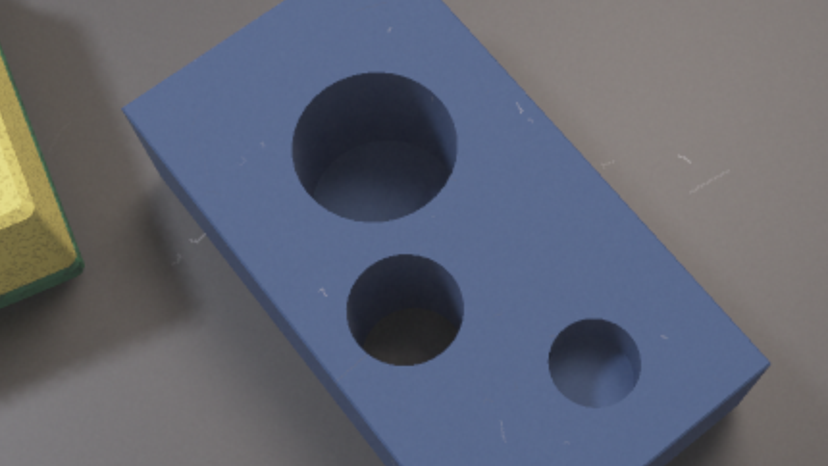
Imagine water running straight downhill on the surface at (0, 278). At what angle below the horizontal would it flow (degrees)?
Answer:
90
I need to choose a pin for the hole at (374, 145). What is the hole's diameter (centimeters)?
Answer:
4
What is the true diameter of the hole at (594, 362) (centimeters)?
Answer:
2
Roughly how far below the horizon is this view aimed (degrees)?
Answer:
68
